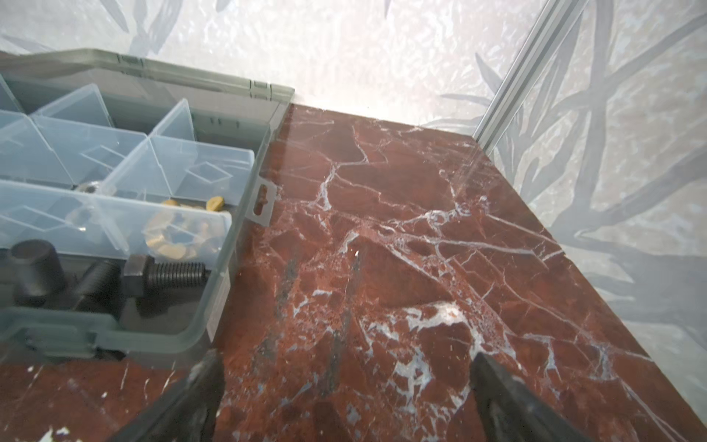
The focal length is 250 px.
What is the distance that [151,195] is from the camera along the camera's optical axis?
18.6cm

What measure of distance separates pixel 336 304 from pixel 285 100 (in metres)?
0.333

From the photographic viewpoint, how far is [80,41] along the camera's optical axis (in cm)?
36.3

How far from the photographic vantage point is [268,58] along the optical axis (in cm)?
39.4

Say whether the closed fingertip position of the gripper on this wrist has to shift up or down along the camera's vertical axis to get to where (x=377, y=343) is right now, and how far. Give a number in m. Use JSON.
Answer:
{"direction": "down", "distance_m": 0.027}

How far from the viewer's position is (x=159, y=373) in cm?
13.6

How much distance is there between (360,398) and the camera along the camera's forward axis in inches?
5.82

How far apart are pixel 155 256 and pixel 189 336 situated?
0.088m

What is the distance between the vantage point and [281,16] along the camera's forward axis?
0.361 meters

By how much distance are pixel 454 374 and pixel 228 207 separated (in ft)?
0.703

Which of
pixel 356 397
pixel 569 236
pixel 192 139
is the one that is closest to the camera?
pixel 356 397

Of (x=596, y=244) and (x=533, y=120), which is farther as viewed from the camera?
(x=533, y=120)

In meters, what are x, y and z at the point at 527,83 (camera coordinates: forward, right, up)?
(0.408, 0.300, 0.214)

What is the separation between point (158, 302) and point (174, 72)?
1.231ft

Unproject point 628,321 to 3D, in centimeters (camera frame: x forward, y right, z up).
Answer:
(26.4, 30.2, -9.8)

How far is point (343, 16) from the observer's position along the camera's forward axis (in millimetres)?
366

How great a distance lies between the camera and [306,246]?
21.5cm

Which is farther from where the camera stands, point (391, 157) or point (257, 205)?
point (391, 157)

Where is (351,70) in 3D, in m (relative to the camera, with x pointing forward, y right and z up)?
(0.412, 0.013, 0.236)

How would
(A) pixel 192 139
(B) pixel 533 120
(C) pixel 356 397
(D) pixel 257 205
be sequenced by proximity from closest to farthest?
(C) pixel 356 397
(D) pixel 257 205
(A) pixel 192 139
(B) pixel 533 120

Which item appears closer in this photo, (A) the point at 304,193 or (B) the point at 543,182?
(A) the point at 304,193

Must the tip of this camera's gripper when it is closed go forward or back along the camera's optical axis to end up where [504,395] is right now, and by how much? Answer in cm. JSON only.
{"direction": "back", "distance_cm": 2.0}

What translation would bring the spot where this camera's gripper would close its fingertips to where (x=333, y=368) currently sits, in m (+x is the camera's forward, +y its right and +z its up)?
(0.061, -0.006, -0.034)

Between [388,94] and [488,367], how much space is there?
1.447ft

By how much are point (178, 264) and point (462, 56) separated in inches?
18.89

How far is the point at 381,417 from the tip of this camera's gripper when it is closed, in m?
0.077

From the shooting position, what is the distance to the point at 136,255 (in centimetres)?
15.0
